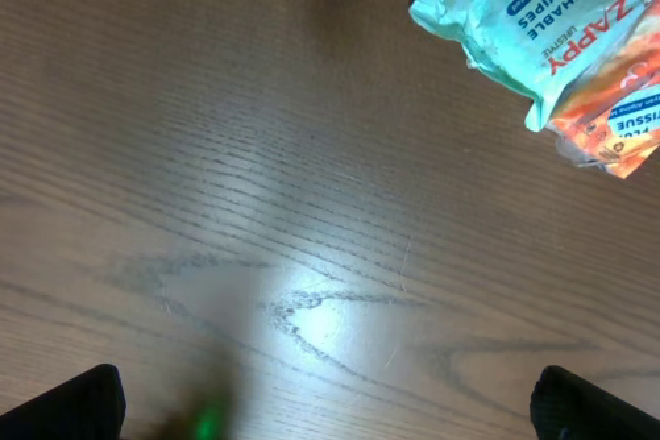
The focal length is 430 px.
Input: Trading the positions of the orange packet near (648, 90) and the teal packet near (535, 41), which of them, the orange packet near (648, 90) or the teal packet near (535, 41), moves to the right?
Output: the teal packet
Input: From the camera's view, to sweep the teal packet near (535, 41) away from the gripper, do you sweep to the left?
Output: no
